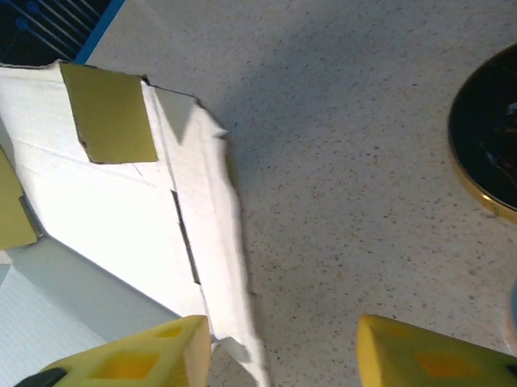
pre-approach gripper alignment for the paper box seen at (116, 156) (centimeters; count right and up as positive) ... (-5.2, 4.0)
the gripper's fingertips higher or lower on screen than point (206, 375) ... higher
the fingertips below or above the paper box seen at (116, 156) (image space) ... below
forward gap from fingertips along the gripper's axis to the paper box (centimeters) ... 3.3
